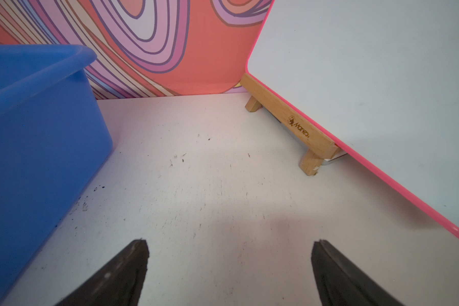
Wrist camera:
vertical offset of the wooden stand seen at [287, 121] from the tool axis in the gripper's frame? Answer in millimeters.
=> up by 23 millimeters
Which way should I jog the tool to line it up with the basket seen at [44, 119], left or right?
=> left
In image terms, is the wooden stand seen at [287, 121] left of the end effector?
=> no
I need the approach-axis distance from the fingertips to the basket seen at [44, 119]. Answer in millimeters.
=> approximately 86 millimeters
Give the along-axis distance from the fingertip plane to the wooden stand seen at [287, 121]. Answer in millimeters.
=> approximately 152 millimeters
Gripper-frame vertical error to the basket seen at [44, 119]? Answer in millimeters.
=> up by 44 millimeters
